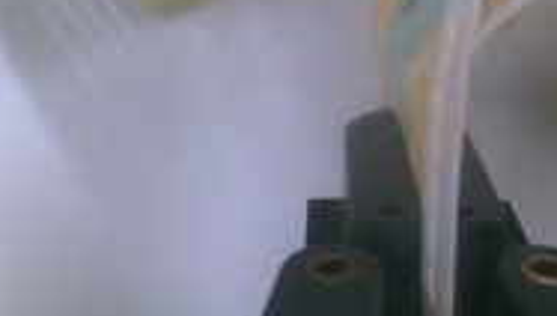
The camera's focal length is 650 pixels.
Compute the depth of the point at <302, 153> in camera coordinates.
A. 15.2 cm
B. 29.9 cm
A. 15.2 cm
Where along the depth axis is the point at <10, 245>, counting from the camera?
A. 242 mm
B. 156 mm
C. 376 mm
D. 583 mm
B. 156 mm
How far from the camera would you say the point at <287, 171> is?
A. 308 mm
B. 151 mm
B. 151 mm
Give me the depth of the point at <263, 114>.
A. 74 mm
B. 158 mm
B. 158 mm
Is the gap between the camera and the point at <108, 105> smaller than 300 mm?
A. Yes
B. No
A. Yes
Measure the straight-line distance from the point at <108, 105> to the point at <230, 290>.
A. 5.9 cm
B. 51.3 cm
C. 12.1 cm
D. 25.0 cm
A. 5.9 cm
